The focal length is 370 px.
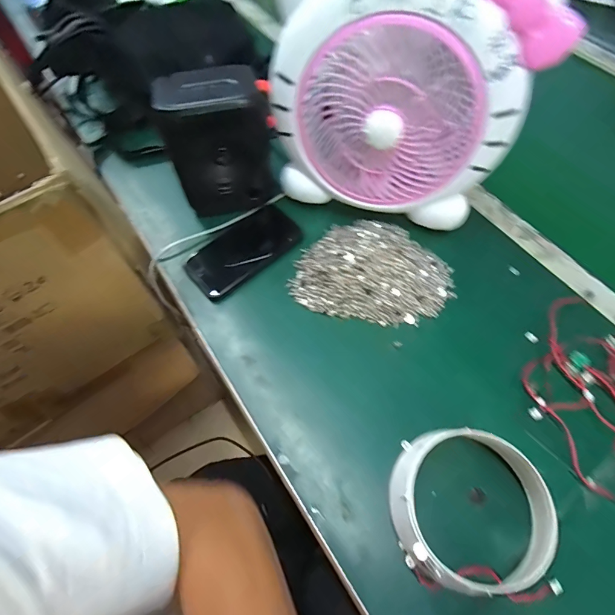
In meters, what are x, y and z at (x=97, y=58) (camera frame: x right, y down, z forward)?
(-0.310, -0.368, 0.548)

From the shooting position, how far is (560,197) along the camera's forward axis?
3.456ft

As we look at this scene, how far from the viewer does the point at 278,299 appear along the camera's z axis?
0.44 metres

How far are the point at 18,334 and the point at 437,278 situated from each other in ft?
1.60

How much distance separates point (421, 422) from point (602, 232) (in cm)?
99.3

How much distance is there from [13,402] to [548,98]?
4.231ft

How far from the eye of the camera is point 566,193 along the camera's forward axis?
1041mm

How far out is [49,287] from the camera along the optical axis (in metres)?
0.40

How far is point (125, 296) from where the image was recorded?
48.3 cm

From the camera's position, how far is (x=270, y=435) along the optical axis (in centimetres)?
37.1

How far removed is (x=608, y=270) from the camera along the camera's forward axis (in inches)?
39.71

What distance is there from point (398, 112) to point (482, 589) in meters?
0.41

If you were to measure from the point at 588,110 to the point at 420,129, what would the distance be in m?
0.88

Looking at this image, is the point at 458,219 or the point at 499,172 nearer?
the point at 458,219

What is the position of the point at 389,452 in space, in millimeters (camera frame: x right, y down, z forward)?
(80, 141, 360)

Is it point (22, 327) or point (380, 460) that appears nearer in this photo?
point (380, 460)

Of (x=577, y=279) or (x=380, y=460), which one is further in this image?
(x=577, y=279)

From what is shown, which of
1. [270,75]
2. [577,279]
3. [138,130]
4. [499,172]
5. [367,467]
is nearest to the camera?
[367,467]

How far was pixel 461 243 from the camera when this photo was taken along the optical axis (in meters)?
0.48

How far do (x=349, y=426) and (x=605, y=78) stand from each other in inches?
42.27

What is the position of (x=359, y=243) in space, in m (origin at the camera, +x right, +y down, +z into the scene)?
(0.064, -0.079, 0.457)

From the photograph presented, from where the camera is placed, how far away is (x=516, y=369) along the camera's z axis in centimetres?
39.4

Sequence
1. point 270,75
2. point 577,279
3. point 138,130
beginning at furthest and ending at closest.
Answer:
1. point 138,130
2. point 577,279
3. point 270,75
